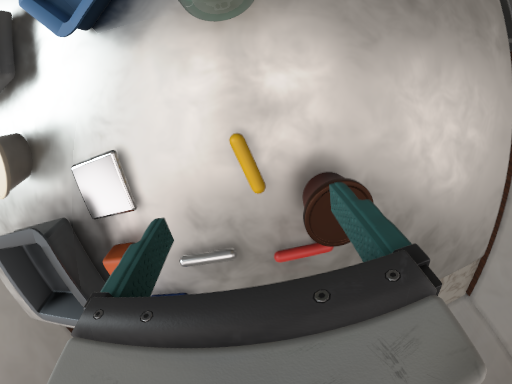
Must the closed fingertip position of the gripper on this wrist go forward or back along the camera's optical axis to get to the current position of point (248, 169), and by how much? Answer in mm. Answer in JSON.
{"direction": "forward", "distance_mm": 116}

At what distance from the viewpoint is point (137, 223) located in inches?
12.32

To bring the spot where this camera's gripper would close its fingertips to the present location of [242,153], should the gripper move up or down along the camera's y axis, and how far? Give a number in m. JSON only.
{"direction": "up", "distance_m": 0.058}

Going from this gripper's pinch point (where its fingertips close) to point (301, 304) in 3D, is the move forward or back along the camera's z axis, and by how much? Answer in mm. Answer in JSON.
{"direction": "back", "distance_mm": 98}

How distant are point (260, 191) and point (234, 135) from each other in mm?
73

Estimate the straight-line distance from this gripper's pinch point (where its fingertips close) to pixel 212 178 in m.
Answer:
0.149

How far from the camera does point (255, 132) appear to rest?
268 millimetres

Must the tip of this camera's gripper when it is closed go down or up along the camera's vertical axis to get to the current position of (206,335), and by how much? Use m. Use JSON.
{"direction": "down", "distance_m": 0.021}

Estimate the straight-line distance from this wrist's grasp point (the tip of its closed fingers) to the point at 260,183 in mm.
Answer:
127

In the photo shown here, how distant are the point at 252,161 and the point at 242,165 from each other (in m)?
0.012

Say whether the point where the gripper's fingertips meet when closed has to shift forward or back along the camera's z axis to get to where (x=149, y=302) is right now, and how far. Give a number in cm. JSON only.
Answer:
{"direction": "back", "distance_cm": 8.9}

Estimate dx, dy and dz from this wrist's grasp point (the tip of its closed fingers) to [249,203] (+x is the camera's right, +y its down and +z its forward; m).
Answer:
(-0.003, 0.000, 0.153)

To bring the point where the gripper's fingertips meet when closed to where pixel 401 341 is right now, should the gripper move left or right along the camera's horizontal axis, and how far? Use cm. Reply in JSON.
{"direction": "right", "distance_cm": 3.6}

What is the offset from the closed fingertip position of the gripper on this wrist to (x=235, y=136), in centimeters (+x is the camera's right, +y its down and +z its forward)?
(-1.7, -7.6, 10.3)

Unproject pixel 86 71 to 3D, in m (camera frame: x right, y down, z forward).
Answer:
(-0.223, -0.158, 0.223)

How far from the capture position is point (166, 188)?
0.293 metres

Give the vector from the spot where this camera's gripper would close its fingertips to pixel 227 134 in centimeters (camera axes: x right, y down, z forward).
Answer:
(-2.8, -8.2, 11.6)

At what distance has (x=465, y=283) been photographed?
64.46 inches

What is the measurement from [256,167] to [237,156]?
0.026m

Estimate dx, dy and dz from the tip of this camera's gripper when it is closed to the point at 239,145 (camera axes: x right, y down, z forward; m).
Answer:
(-0.012, -0.066, 0.104)
